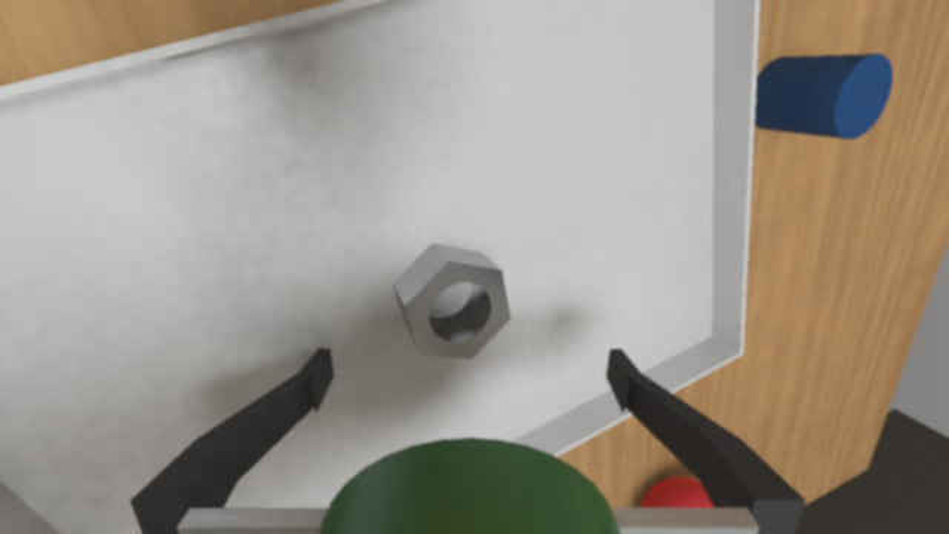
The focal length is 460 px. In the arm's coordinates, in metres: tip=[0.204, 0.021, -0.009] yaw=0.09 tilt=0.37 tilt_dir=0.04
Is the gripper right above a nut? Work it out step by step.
Nut: at (466, 321)
Where the gripper would land: (466, 357)
Gap right in the picture ≈ 0.004 m
Gap up in the picture ≈ 0.009 m
Picture right, in the arm's axes = (cos(yaw), sin(yaw)) = (cos(0.09), sin(0.09)) = (0.996, 0.090)
Picture up, in the arm's axes = (-sin(yaw), cos(yaw)) = (-0.090, 0.996)
Move = gap right × picture right + gap up × picture up = 0.004 × (0.996, 0.090) + 0.009 × (-0.090, 0.996) = (0.003, 0.009) m
Goal = tip + move = (0.204, 0.021) + (0.003, 0.009) = (0.207, 0.030) m
Length of the move = √(0.003² + 0.009²) = 0.009 m
Lined up (within 0.02 m)? 0.009 < 0.02, so yes
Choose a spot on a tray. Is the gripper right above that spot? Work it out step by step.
Tray: at (326, 199)
Where the gripper would land: (466, 357)
Gap right in the picture ≈ -0.045 m
Gap up in the picture ≈ 0.062 m
Picture right, in the arm's axes = (cos(yaw), sin(yaw)) = (cos(0.09), sin(0.09)) = (0.996, 0.090)
Picture up, in the arm's axes = (-sin(yaw), cos(yaw)) = (-0.090, 0.996)
Move = gap right × picture right + gap up × picture up = -0.045 × (0.996, 0.090) + 0.062 × (-0.090, 0.996) = (-0.050, 0.058) m
Goal = tip + move = (0.204, 0.021) + (-0.050, 0.058) = (0.154, 0.079) m
Length of the move = √((-0.050)² + 0.058²) = 0.077 m
Lined up (within 0.02 m)? 0.077 ≥ 0.02, so no
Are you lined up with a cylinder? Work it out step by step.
Cylinder: at (823, 94)
Where the gripper would land: (466, 357)
Gap right in the picture ≈ 0.151 m
Gap up in the picture ≈ 0.096 m
Picture right, in the arm's axes = (cos(yaw), sin(yaw)) = (cos(0.09), sin(0.09)) = (0.996, 0.090)
Picture up, in the arm's axes = (-sin(yaw), cos(yaw)) = (-0.090, 0.996)
Move = gap right × picture right + gap up × picture up = 0.151 × (0.996, 0.090) + 0.096 × (-0.090, 0.996) = (0.142, 0.109) m
Goal = tip + move = (0.204, 0.021) + (0.142, 0.109) = (0.346, 0.130) m
Length of the move = √(0.142² + 0.109²) = 0.179 m
Lined up (within 0.02 m)? 0.179 ≥ 0.02, so no
